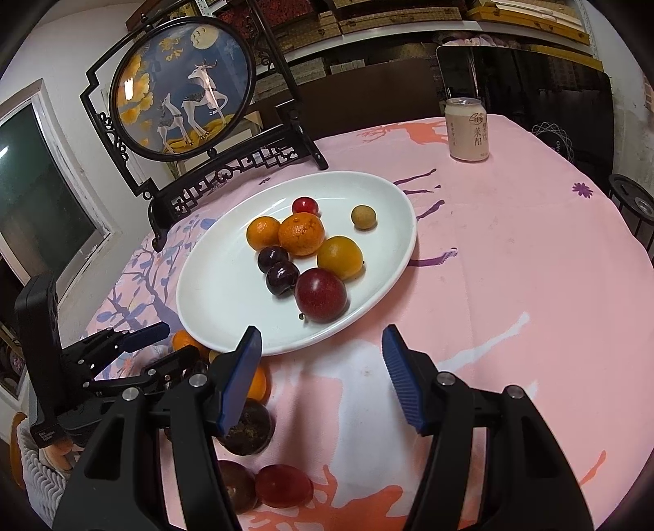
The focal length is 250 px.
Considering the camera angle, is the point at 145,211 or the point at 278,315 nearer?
the point at 278,315

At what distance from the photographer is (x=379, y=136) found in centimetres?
45.7

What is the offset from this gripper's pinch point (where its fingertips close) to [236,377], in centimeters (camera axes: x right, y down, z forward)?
(-3.4, 0.5, -4.5)

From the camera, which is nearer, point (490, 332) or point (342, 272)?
point (490, 332)

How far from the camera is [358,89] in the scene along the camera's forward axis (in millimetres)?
868

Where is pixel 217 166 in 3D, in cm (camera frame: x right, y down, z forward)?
(-21.2, -20.2, 44.3)

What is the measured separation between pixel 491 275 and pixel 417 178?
0.18m

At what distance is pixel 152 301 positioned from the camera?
1.028 ft

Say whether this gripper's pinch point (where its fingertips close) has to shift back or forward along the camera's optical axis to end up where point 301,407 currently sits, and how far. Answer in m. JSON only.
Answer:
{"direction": "forward", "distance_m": 0.024}

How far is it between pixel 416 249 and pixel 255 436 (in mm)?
197

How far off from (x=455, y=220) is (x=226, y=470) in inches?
10.96

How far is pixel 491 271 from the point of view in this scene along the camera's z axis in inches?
6.73

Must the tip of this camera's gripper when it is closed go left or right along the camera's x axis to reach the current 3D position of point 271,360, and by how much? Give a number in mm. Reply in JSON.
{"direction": "left", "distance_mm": 43}

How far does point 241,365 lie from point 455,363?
0.13 metres

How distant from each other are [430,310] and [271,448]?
0.15 meters

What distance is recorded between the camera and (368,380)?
0.15 m

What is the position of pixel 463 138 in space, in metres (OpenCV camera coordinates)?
(0.193, -0.178, 0.275)

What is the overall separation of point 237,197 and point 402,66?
0.88 metres

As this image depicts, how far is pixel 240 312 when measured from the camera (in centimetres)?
22.7

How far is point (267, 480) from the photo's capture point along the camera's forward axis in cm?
10.0

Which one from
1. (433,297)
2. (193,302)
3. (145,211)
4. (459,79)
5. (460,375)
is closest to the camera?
(460,375)

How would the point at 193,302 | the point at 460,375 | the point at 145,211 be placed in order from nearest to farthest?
the point at 460,375 < the point at 193,302 < the point at 145,211

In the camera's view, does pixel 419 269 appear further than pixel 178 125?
No

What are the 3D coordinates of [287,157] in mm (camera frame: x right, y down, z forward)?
(-73, -221, 472)

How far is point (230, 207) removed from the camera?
431mm

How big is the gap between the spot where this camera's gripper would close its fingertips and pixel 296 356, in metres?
0.07

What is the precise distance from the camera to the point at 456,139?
28.6 centimetres
